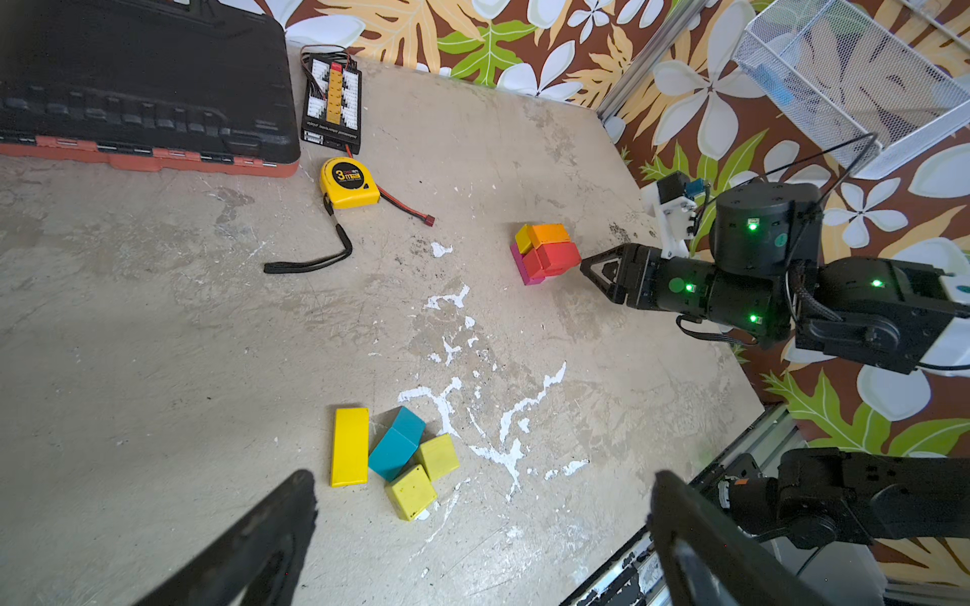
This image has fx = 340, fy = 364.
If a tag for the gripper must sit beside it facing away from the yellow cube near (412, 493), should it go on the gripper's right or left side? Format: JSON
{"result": "right"}
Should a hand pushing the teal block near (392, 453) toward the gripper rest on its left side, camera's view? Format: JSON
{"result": "yes"}
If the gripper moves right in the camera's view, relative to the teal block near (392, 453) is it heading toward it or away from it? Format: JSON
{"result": "away from it"}
